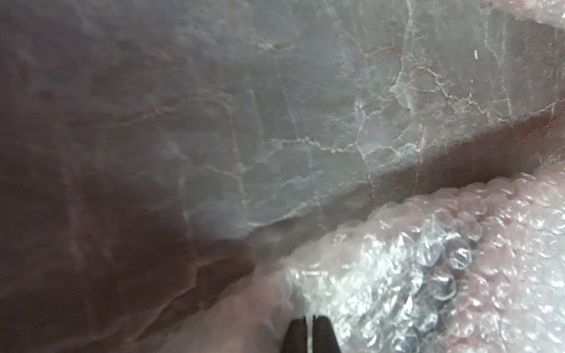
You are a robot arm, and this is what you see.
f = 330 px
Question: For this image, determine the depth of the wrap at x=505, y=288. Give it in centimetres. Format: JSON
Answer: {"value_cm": 11.4}

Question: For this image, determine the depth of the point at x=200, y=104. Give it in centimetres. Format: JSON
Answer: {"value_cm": 7.9}

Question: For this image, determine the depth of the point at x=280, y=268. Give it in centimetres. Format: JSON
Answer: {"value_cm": 9.5}

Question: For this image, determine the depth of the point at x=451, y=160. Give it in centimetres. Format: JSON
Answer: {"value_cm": 13.3}

